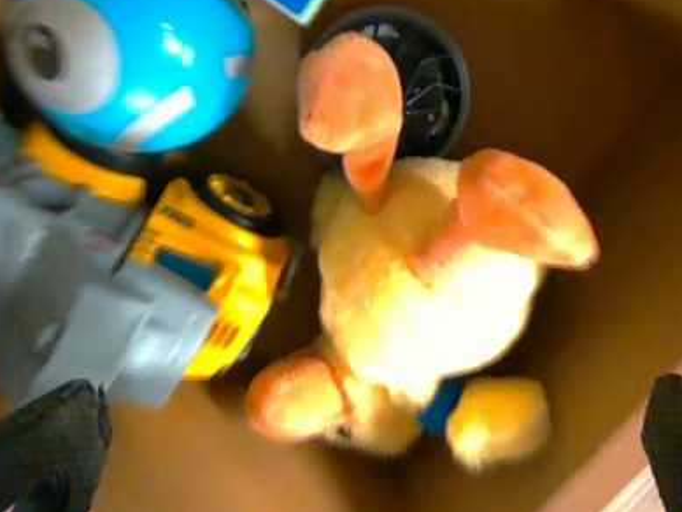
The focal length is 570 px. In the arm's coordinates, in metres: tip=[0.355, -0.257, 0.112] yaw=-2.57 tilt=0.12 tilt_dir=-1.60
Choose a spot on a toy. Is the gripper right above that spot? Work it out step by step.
Toy: pixel (442, 232)
Where the gripper would land: (362, 245)
Error right in the image ≈ 0.021 m
Error up in the image ≈ 0.008 m
Image right, in the arm's axes = (cos(yaw), sin(yaw)) = (cos(-2.57), sin(-2.57)) = (-0.841, -0.541)
Image up, in the arm's axes = (-sin(yaw), cos(yaw)) = (0.541, -0.841)
Move = error right × image right + error up × image up = 0.021 × (-0.841, -0.541) + 0.008 × (0.541, -0.841) = (-0.013, -0.018) m
Goal = tip + move = (0.355, -0.257) + (-0.013, -0.018) = (0.342, -0.275) m
Length of the move = √((-0.013)² + (-0.018)²) = 0.022 m
Lined up (within 0.02 m)? 0.022 ≥ 0.02, so no
